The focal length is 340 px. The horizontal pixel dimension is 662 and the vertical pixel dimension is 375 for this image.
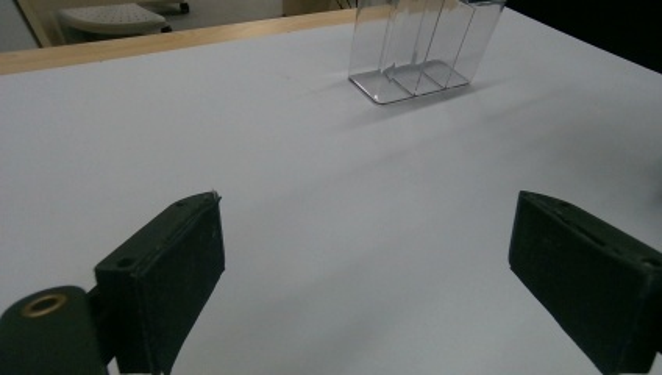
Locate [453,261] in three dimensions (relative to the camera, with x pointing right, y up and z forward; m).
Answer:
(0.074, -0.045, 0.204)

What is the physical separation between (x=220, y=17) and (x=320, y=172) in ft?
6.531

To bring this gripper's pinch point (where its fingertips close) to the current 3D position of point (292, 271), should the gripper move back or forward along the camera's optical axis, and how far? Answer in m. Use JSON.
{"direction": "forward", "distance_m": 0.076}

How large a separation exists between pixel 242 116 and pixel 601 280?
26.7 cm

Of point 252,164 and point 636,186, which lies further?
point 636,186

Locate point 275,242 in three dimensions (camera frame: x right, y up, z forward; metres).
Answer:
(-0.033, -0.033, 0.202)

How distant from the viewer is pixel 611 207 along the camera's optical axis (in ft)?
0.820

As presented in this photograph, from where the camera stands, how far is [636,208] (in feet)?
0.824

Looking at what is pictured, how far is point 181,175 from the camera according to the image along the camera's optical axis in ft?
0.764

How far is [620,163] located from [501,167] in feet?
0.373

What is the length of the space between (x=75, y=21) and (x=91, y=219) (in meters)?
1.774

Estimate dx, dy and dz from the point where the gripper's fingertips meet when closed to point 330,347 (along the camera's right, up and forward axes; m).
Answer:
(-0.010, -0.070, 0.049)

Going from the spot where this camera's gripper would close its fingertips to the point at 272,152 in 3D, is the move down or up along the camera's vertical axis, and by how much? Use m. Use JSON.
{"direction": "up", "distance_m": 0.034}

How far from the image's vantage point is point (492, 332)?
0.576ft

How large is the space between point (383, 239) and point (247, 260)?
8.2 cm

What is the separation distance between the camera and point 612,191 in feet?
0.860

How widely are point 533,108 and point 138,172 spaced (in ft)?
1.182

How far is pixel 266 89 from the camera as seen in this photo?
31.8 centimetres

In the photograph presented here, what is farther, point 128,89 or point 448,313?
point 128,89

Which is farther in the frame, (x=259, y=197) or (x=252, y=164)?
(x=252, y=164)

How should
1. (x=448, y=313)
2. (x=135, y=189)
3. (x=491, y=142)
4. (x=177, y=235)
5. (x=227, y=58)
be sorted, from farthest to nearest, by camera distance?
(x=227, y=58) > (x=491, y=142) > (x=135, y=189) > (x=448, y=313) > (x=177, y=235)

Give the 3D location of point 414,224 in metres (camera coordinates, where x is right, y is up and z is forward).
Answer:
(0.054, -0.024, 0.222)

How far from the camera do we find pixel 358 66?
1.053 feet

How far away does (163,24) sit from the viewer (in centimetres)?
160.8

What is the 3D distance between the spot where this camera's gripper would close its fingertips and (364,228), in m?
0.104

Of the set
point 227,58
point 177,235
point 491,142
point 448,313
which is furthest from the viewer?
point 227,58

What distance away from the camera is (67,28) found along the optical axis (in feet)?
5.006
